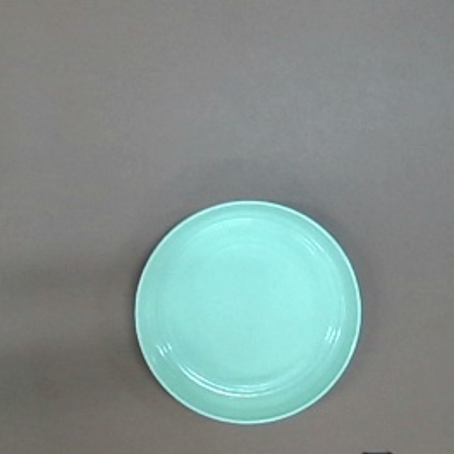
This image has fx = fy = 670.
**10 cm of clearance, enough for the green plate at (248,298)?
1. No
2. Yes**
1.

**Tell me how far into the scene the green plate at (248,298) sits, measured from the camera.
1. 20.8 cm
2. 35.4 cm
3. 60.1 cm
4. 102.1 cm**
3.

